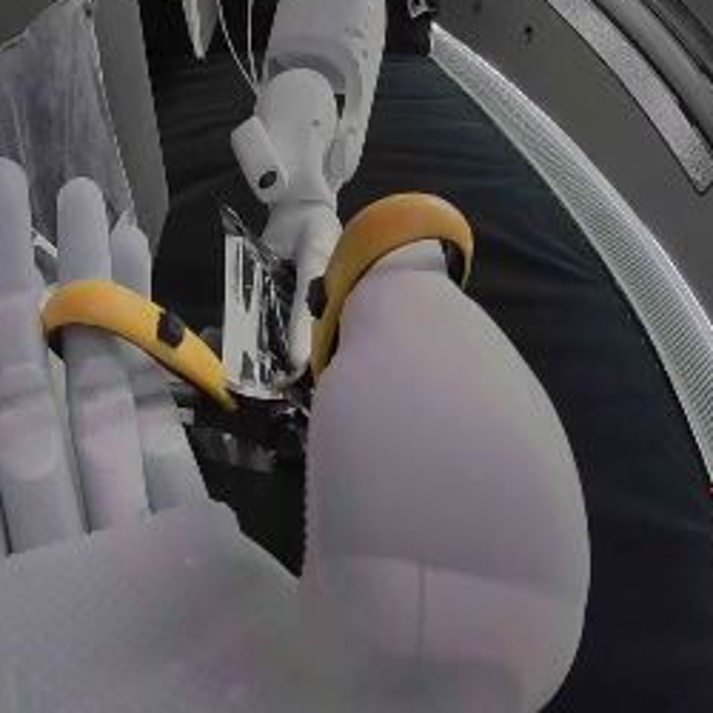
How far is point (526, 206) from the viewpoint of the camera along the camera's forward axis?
5.509 ft

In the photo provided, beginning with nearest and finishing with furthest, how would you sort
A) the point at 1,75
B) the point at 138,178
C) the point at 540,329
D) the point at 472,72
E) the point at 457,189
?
the point at 1,75 < the point at 138,178 < the point at 540,329 < the point at 457,189 < the point at 472,72

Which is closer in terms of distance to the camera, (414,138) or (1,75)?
(1,75)

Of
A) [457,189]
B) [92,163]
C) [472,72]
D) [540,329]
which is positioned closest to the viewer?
[92,163]

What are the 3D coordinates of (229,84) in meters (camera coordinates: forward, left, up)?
(1.893, 0.656, 1.263)

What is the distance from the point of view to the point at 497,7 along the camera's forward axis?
72.31 inches

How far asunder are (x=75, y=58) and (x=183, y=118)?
1.601 meters

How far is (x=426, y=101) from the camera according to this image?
210.4cm

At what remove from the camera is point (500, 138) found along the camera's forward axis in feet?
6.554

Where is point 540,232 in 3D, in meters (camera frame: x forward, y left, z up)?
(1.597, -0.814, 0.400)

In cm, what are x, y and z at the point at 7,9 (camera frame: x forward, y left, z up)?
(17.2, 27.3, 24.3)

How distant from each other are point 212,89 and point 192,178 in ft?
2.591

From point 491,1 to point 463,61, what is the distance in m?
0.387

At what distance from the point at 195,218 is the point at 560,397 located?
1.317 m

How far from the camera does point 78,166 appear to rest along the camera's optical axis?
1.066 feet

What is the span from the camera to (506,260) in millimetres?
1456

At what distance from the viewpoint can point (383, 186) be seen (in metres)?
1.549

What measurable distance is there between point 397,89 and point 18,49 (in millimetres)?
2268

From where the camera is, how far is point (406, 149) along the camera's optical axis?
1748 mm

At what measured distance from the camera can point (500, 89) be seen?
6.414 feet

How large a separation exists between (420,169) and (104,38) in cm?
148.7

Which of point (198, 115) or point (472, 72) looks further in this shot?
point (472, 72)

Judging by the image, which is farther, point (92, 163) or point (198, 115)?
point (198, 115)
